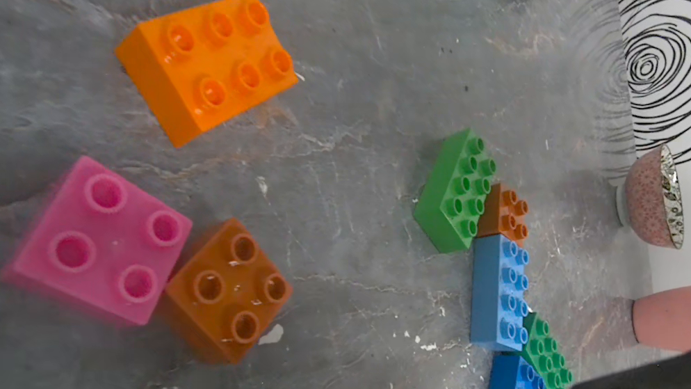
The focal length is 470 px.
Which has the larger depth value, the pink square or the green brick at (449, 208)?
the green brick
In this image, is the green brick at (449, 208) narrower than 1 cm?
no
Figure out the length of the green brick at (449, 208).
about 6.6 cm
